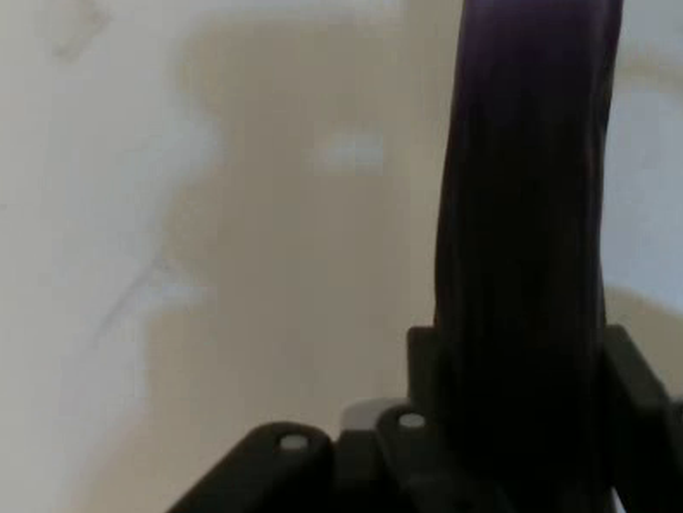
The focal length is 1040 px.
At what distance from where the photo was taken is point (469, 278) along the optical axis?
6.45 inches

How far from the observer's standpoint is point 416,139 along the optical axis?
0.274m

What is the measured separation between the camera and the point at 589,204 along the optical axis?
0.529ft

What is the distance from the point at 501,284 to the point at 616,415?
2.5 centimetres

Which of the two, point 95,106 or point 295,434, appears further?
point 95,106

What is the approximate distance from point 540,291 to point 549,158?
20 millimetres

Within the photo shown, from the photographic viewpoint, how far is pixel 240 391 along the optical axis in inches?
11.17

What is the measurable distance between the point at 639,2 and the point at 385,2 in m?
0.065

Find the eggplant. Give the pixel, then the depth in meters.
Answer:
(535, 187), 0.159 meters

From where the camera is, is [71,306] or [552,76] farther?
[71,306]

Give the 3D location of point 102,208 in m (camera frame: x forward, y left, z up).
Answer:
(0.290, 0.067, 0.014)

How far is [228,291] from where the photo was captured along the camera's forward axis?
0.284 metres

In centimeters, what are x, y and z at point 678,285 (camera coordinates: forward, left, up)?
(26.2, -8.4, -0.7)

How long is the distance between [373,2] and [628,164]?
79 mm

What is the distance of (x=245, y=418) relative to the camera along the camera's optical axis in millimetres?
284

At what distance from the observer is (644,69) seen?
0.864 feet

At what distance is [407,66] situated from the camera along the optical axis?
0.274 meters
